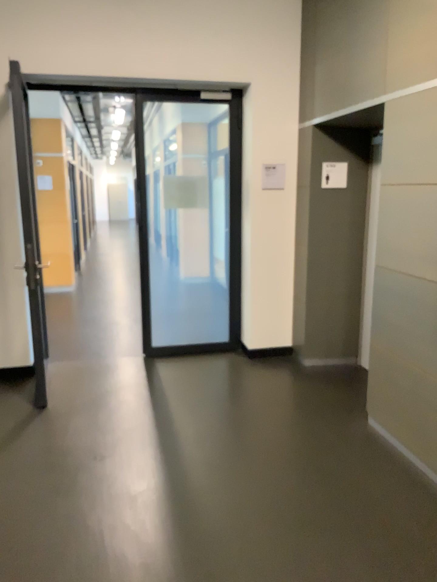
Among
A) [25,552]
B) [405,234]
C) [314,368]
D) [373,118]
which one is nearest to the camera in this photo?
[25,552]

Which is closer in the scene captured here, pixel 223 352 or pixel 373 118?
pixel 373 118

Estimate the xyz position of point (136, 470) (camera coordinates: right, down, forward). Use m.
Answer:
(-0.46, 1.06, 2.80)

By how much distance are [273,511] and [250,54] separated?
3.48 metres

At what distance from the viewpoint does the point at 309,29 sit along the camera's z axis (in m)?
4.02

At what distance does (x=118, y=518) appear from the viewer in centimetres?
240

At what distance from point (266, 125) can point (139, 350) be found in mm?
2455

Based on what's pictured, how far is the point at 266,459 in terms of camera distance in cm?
290

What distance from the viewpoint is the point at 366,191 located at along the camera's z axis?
13.7 ft

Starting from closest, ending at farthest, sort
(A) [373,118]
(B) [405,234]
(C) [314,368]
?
(B) [405,234] < (A) [373,118] < (C) [314,368]

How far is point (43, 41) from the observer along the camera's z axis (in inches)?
149

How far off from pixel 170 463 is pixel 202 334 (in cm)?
207

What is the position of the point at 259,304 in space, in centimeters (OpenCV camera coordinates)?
(39, 19, 456)

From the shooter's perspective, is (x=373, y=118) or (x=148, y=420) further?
(x=373, y=118)

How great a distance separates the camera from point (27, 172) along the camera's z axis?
3.97 metres

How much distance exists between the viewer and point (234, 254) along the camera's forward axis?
4.69 meters

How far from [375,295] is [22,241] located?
2771mm

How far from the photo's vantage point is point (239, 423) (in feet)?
11.0

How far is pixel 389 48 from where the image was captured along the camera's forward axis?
287 centimetres

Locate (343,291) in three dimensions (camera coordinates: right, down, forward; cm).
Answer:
(111, 6, 431)

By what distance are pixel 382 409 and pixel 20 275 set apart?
2.95 meters

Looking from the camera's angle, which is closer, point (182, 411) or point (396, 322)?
point (396, 322)

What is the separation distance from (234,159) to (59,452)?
282 cm
